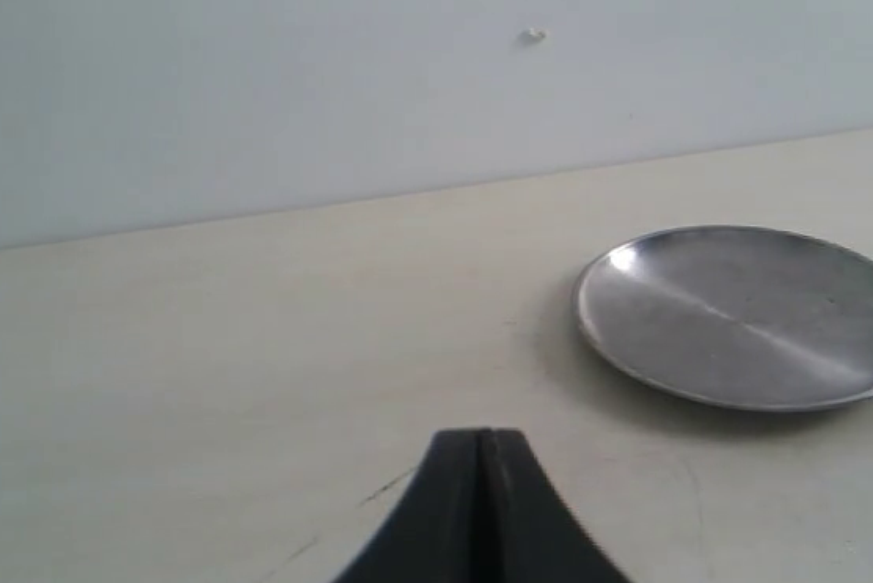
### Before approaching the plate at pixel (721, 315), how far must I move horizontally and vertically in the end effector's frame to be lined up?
Move 150 mm to the right and 117 mm down.

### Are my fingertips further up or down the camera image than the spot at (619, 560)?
In the camera image, the fingertips appear further up.

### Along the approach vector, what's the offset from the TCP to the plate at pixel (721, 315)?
About 341 mm along the axis.

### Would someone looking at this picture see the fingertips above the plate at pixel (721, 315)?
No.

